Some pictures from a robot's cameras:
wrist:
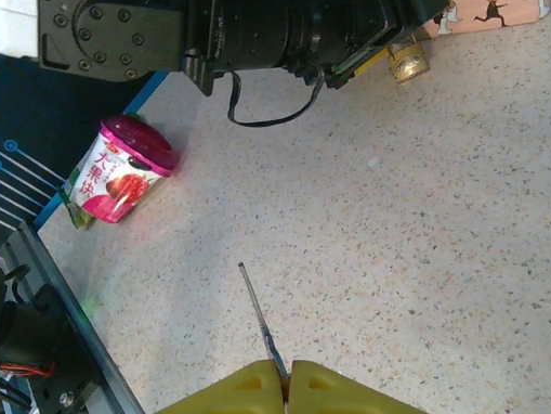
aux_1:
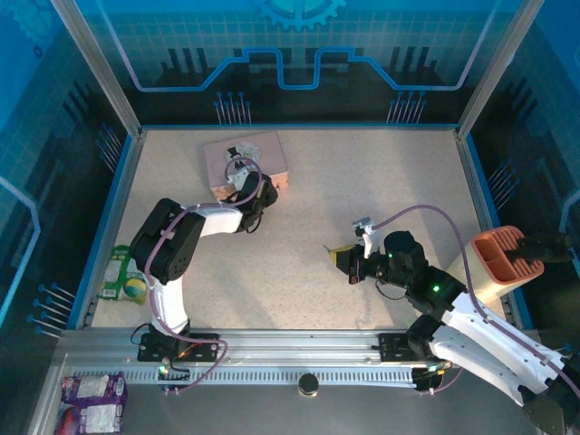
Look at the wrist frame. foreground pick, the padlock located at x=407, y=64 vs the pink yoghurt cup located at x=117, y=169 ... The padlock
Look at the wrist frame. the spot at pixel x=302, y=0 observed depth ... 11 in
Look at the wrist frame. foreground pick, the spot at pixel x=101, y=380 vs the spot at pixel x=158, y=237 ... The spot at pixel x=101, y=380
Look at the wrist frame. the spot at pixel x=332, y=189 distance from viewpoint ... 15 in
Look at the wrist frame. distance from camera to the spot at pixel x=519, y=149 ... 12 in
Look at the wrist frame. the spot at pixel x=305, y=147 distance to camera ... 16 in
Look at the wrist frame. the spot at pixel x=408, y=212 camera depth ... 12 in
